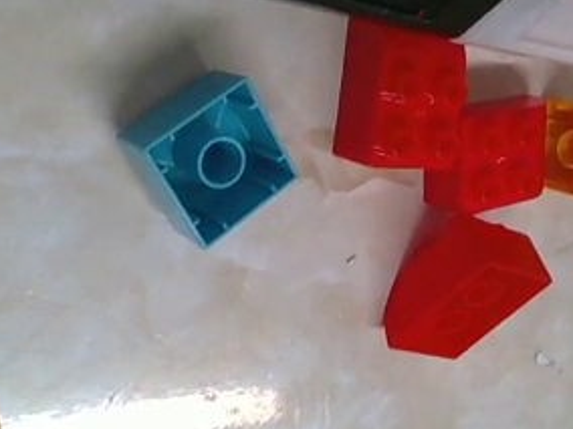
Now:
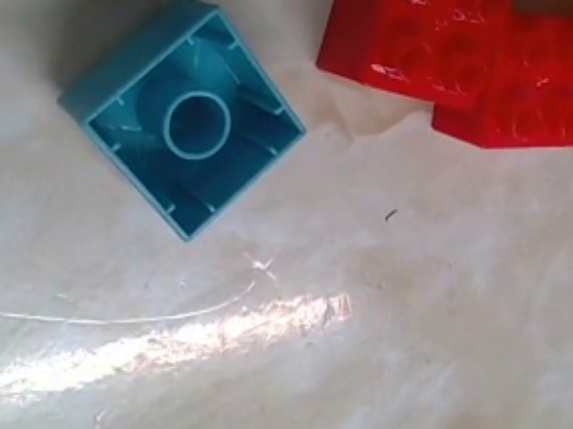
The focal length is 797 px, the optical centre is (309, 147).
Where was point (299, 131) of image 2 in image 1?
[294, 175]
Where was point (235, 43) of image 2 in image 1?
[254, 105]
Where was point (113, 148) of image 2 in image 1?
[163, 171]
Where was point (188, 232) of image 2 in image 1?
[207, 241]
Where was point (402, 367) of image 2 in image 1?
[350, 390]
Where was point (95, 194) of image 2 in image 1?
[131, 213]
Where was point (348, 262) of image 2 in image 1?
[314, 294]
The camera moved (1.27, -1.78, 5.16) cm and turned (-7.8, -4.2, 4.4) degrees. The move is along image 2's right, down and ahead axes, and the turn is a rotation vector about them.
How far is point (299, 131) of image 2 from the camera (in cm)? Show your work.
In image 1: (294, 175)
Lens distortion: small
With the camera's turn undone = (294, 175) rotated by (7.8, 4.2, -4.4) degrees = (351, 65)
Disparity in y = 65 - 131 = -66 px
Pixels from centre = 65 - 147 = -82 px
Depth = (focal length · move down - pixels from centre · move ahead) / disparity = (797 · (-1.78) - (-82) · 5.16) / (-66) = (-1418.66 - (-423.12)) / (-66) = -995.54 / (-66) = 15.1 cm
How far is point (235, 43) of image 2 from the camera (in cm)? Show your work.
In image 1: (254, 105)
Lens distortion: small
With the camera's turn undone = (254, 105) rotated by (7.8, 4.2, -4.4) degrees = (305, -3)
Disparity in x = 305 - 235 = 70 px
Pixels from centre = 305 - 309 = -4 px
Depth = (focal length · move right - pixels from centre · move ahead) / disparity = (797 · 1.27 - (-4) · 5.16) / 70 = (1012.19 - (-20.64)) / 70 = 1032.83 / 70 = 14.8 cm
